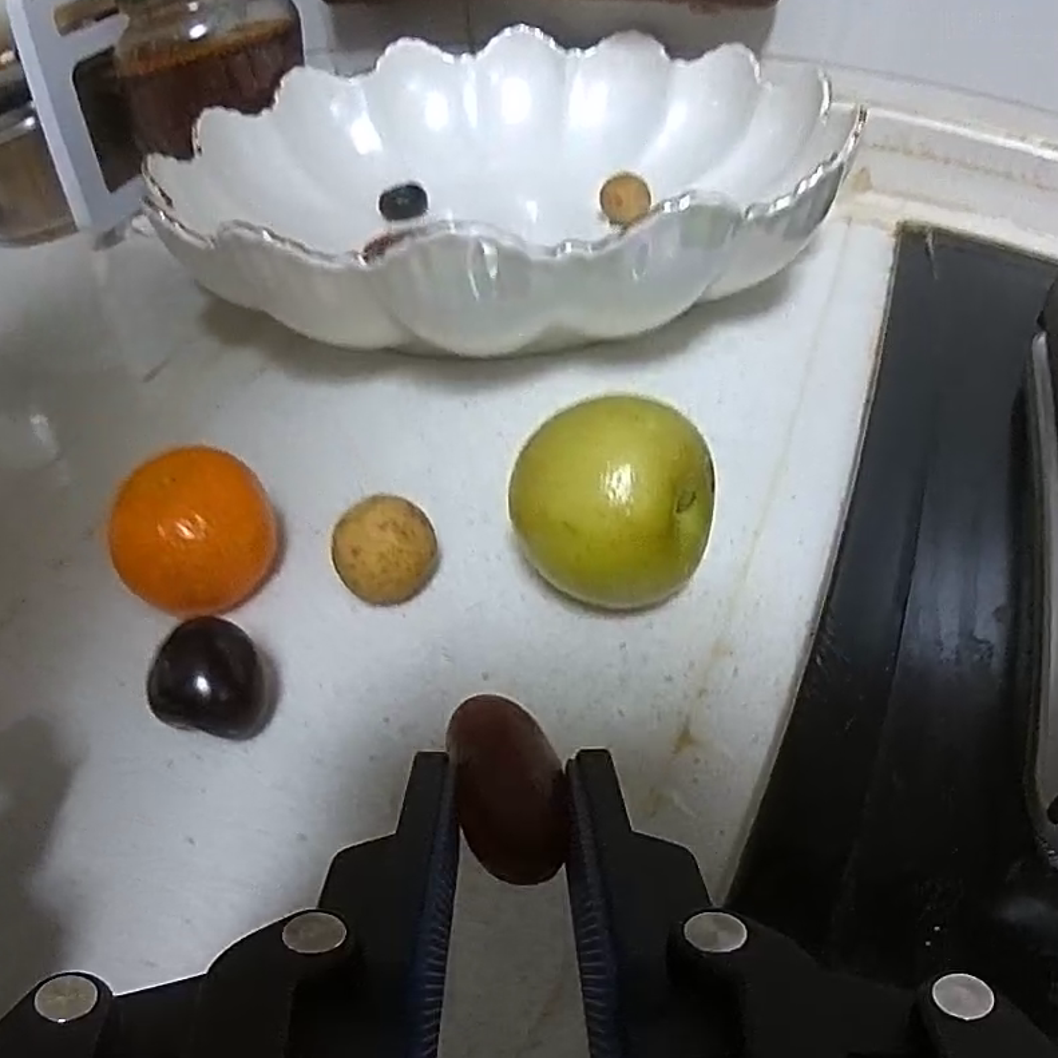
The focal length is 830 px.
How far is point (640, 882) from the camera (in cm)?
9.0
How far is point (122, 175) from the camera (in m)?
0.405
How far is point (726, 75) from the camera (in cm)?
34.4
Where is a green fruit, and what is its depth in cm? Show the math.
Position in the image: (613, 486)
Opposite edges: (611, 396), (611, 607)
Span in pixels = 607 - 396 = 211 px
Actual span ~ 4.6 cm
Depth = focal length * actual span / span in pixels = 830 * 4.6 / 211 = 18.1 cm
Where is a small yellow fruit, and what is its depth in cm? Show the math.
Position in the image: (381, 541)
Opposite edges: (346, 511), (422, 587)
Span in pixels = sqrt((422 - 346)**2 + (587 - 511)**2) = 107 px
Actual span ~ 2.6 cm
Depth = focal length * actual span / span in pixels = 830 * 2.6 / 107 = 20.2 cm
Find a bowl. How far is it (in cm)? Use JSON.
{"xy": [508, 135], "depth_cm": 39.3}
